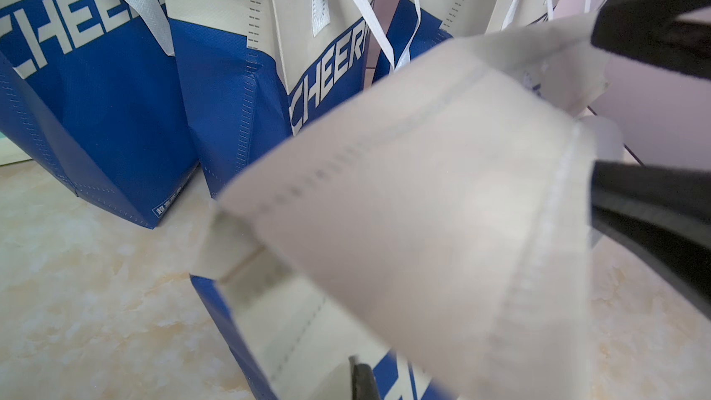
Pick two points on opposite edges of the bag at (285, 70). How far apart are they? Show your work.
Real span ≈ 14.6 cm
Opposite edges: (182, 90), (365, 56)
Span in pixels = √((365 − 182)² + (90 − 56)²) = 186 px
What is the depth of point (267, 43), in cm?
15.5
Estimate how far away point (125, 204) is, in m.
0.233
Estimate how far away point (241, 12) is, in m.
0.148
